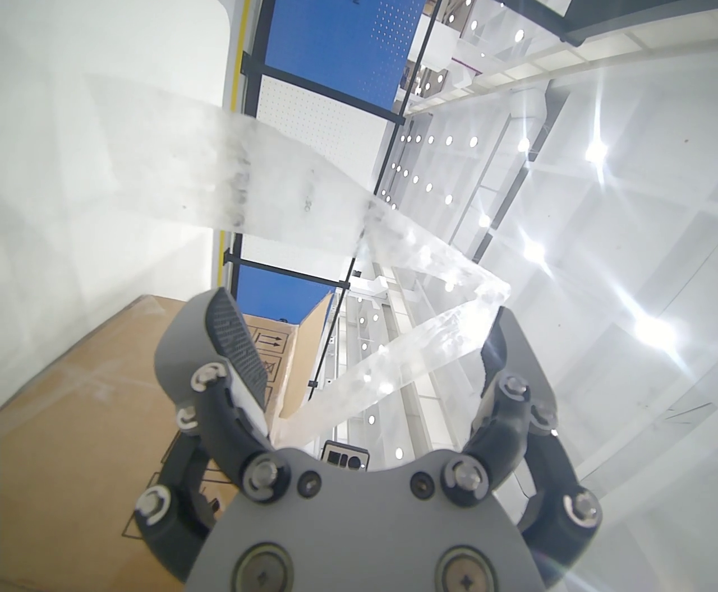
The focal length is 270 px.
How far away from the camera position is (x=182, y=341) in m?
0.087

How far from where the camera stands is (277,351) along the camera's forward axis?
0.256 metres

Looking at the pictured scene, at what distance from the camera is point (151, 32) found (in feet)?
0.574

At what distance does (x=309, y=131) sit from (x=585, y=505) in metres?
2.315

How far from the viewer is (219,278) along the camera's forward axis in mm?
2398

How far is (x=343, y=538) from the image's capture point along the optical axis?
0.054 meters

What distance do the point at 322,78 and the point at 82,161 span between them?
2.158 m

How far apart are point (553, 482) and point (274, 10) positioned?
248.7cm

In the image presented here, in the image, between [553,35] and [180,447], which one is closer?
[180,447]

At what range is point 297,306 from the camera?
8.829 ft

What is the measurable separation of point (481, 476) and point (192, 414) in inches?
3.18

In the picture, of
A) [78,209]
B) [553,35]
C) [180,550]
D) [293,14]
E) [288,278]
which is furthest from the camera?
[288,278]

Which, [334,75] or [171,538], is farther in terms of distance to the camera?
[334,75]

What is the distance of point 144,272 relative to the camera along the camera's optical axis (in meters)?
0.255

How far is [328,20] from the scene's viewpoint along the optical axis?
64.07 inches

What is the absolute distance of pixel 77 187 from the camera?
0.159m

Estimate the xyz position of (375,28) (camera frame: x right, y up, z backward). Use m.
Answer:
(0.060, 1.757, -1.664)

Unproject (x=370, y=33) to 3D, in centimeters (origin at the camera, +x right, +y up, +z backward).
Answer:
(2.7, 173.2, -167.7)

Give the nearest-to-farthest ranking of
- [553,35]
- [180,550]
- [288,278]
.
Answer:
[180,550] → [553,35] → [288,278]

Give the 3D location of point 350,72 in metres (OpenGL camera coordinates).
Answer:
(-0.108, 1.535, -1.775)

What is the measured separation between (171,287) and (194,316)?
0.914ft

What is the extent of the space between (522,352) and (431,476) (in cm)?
5.6

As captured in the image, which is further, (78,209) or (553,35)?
(553,35)
